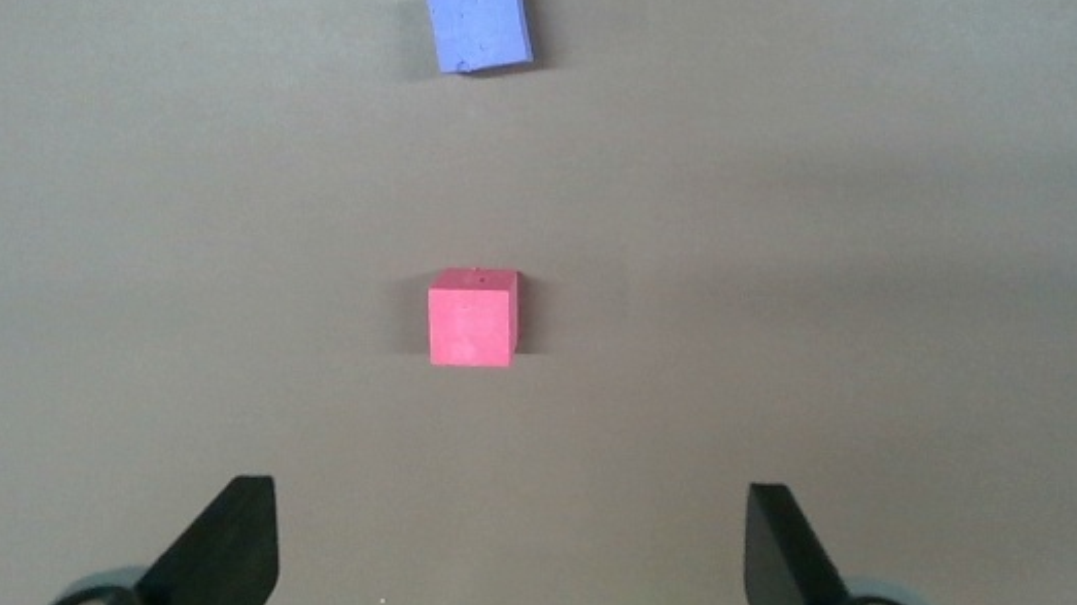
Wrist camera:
Along the camera's viewing axis, the purple block is 54.7 centimeters out.
The pinkish-red cube has a width of 6.6 centimeters.
Measured in 3D, the distance from the pinkish-red cube located at [470, 301] to the purple block located at [480, 27] is 19.5 centimeters.
